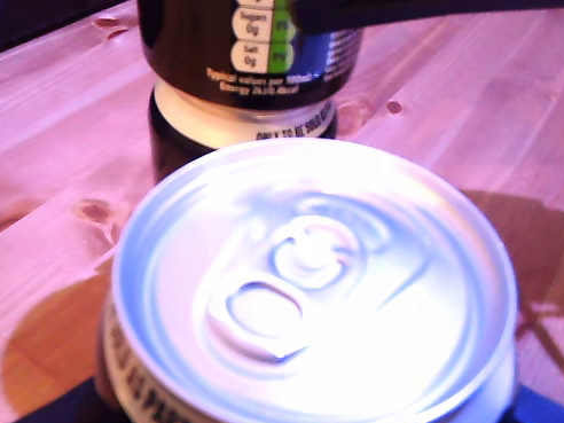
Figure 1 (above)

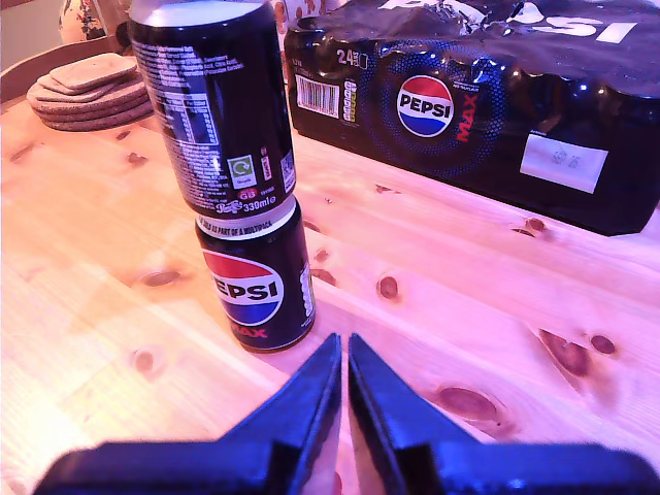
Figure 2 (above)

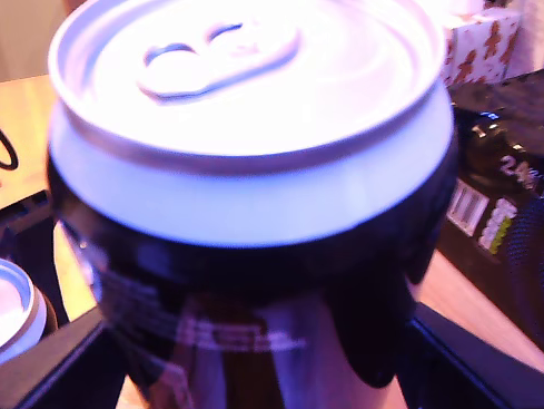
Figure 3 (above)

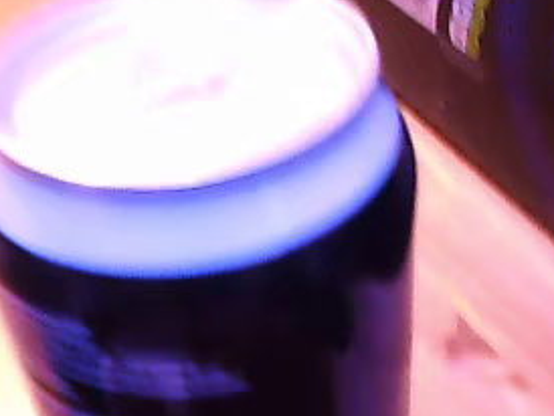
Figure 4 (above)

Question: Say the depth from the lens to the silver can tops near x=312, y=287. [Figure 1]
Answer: Around 3.7 inches

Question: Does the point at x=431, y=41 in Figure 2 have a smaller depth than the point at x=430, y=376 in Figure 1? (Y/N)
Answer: N

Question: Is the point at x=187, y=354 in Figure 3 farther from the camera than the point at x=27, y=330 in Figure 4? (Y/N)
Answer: N

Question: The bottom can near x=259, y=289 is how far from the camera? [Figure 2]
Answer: Around 11.3 inches

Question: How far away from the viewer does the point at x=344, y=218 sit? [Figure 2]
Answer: Around 17.3 inches

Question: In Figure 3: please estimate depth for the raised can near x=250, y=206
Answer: Around 2.2 inches

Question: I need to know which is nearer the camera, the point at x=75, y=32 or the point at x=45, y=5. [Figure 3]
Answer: The point at x=75, y=32

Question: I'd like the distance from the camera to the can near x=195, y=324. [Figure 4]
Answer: Around 4.3 inches

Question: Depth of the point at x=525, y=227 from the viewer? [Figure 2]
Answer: Around 16.1 inches

